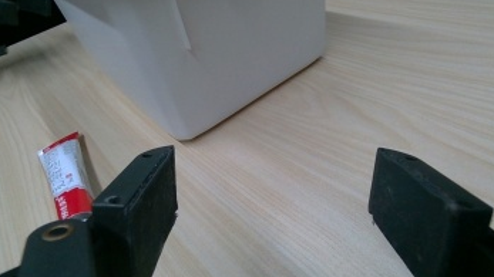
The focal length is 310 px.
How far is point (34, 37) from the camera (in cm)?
50.1
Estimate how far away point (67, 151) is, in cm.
22.6
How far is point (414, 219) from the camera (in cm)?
7.9
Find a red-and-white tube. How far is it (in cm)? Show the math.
Location: (60, 156)
Endpoints: (49, 181), (86, 173)
Span in pixels = √((86 - 49)² + (181 - 173)²) = 38 px
Physical span ≈ 2.5 cm
Distance from the camera = focal length · physical span / span in pixels = 310 · 2.5 / 38 = 20.4 cm
